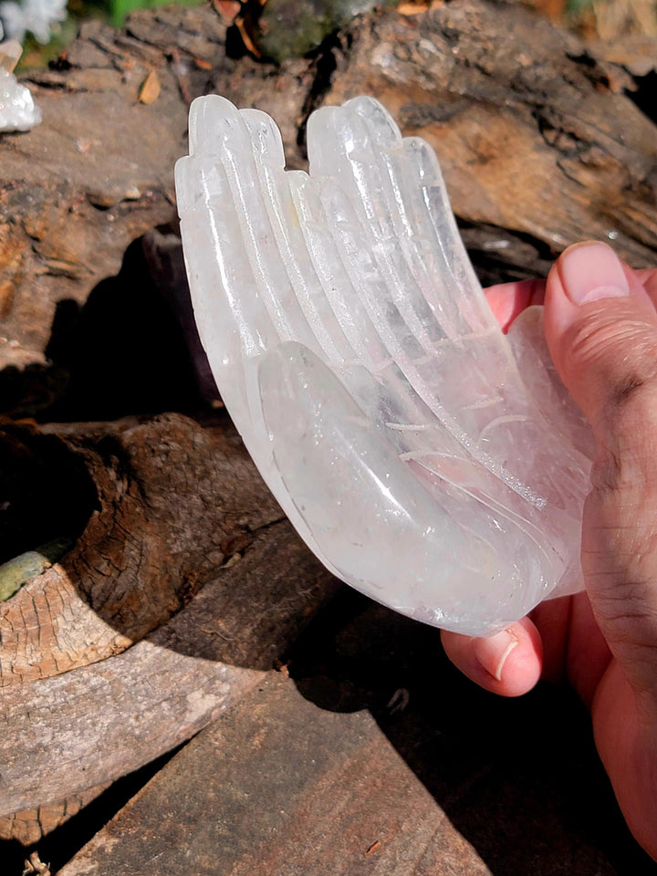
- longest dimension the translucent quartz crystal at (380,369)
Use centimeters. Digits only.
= 11.5
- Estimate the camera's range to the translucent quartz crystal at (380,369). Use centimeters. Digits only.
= 20.7
